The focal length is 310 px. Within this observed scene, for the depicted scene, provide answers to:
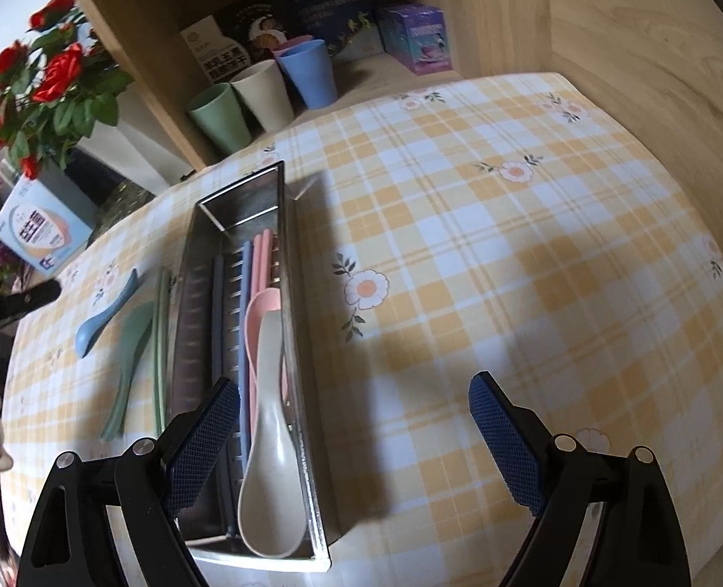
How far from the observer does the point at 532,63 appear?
1.019 ft

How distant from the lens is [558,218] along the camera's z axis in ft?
0.659

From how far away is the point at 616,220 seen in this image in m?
0.186

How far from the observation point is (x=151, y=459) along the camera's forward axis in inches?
2.34

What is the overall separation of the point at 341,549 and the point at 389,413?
8.6 centimetres

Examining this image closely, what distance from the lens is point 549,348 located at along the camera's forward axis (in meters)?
0.160

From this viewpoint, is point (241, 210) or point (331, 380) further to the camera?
point (241, 210)

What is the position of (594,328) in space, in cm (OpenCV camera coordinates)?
(14.6, 2.1, 15.6)

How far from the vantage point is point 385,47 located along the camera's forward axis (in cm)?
49.6

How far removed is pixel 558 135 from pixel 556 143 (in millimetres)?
17

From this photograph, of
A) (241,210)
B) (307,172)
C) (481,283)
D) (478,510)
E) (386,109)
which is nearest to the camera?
(478,510)

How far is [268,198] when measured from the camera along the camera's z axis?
10.66 inches

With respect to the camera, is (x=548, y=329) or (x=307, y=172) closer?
(x=548, y=329)

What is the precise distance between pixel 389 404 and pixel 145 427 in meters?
0.202

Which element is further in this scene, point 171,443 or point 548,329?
point 548,329

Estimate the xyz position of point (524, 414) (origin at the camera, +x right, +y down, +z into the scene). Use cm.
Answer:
(4.9, 3.6, 8.0)

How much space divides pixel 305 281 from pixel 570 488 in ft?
0.675

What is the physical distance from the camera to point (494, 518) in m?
0.122

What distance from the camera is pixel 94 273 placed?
0.346 m

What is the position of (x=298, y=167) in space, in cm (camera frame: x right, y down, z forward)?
(-6.6, -13.3, 30.8)

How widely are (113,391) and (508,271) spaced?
35.9cm

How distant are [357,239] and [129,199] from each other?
554 mm

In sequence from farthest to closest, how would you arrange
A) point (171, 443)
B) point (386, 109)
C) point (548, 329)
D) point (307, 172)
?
point (386, 109) > point (307, 172) > point (548, 329) > point (171, 443)
